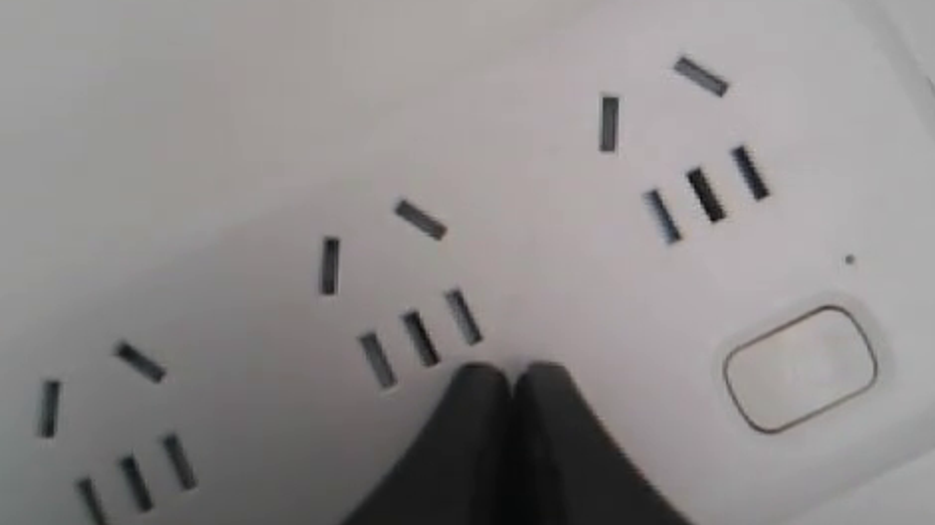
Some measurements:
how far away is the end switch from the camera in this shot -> 126 millimetres
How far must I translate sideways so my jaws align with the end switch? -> right by 37 millimetres
